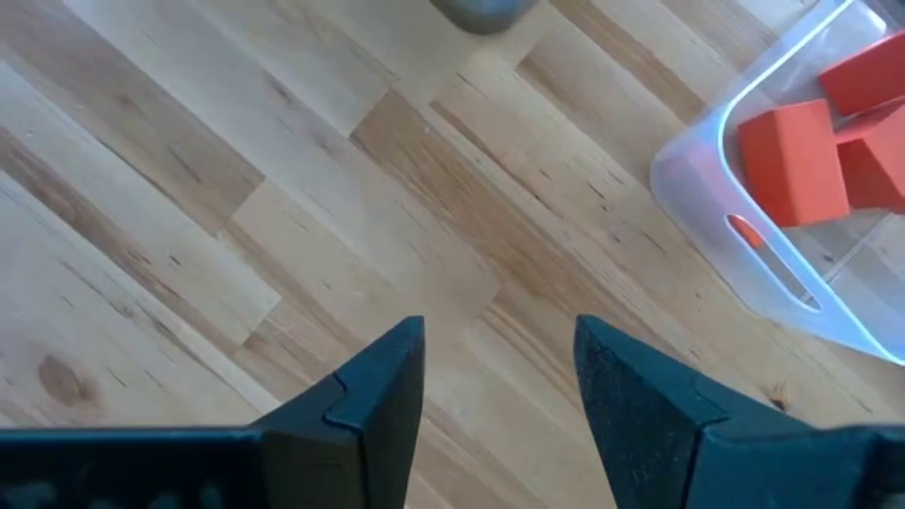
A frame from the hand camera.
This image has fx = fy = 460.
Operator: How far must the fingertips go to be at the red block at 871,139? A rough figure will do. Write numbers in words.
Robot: twenty-five centimetres
